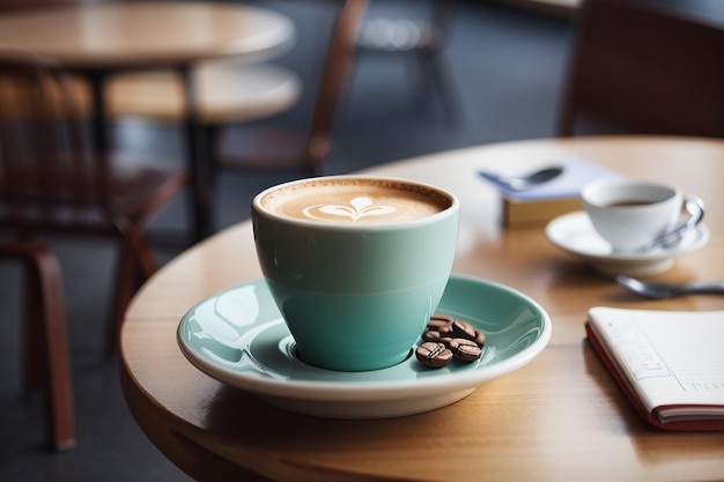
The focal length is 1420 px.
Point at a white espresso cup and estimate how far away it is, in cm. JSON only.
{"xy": [632, 210], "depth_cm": 81.7}
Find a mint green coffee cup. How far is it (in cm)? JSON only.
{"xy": [356, 264], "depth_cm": 63.0}
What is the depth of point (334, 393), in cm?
60.7
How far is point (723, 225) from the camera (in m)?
0.909
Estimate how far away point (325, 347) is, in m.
0.652
